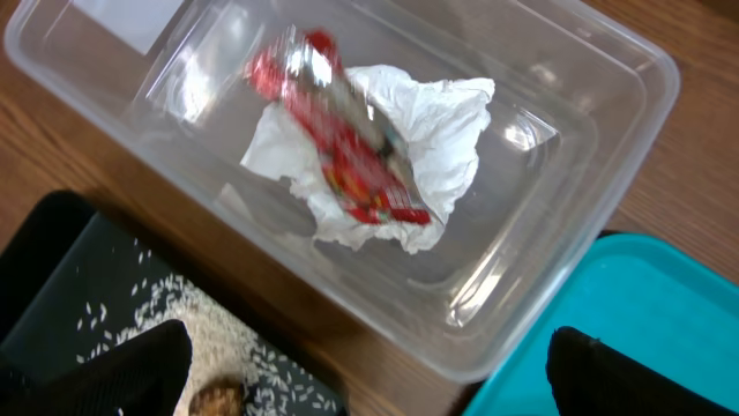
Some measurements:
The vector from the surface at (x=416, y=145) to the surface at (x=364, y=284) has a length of 4.3 in.
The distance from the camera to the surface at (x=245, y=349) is 11.1 in.
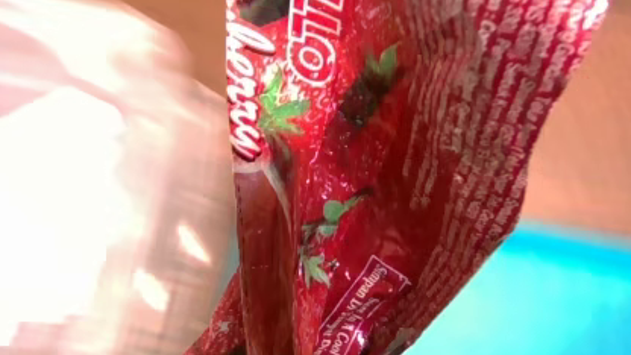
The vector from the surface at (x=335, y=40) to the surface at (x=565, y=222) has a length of 10.5 in.
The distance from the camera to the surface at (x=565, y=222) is 12.2 in.
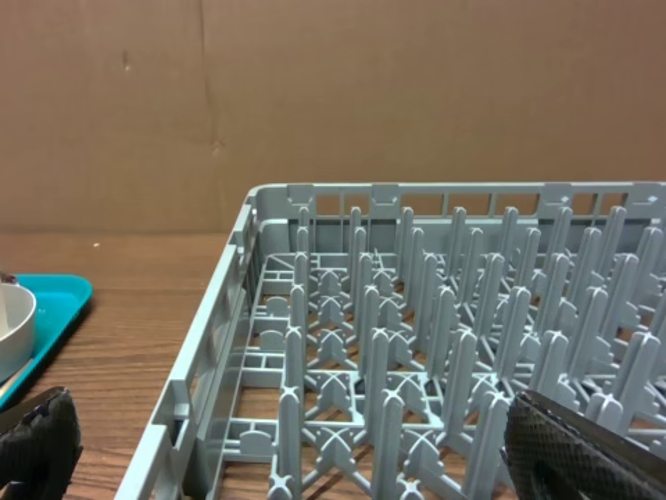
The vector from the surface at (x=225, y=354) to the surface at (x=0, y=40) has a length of 20.4 in.
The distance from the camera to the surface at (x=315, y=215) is 20.4 in.
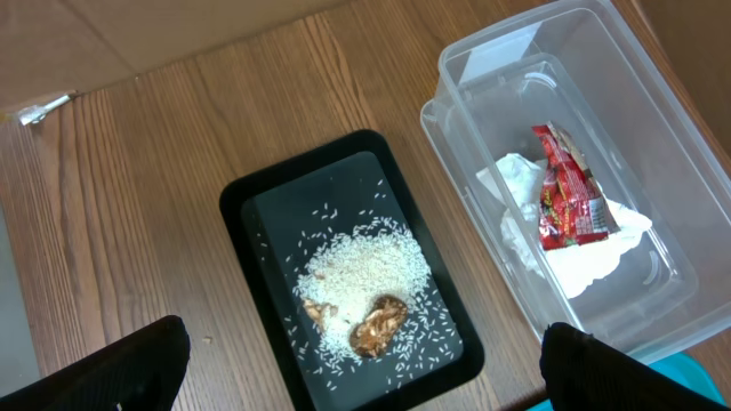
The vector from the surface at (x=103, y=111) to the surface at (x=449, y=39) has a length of 16.9 in.
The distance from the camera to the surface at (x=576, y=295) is 15.2 in.
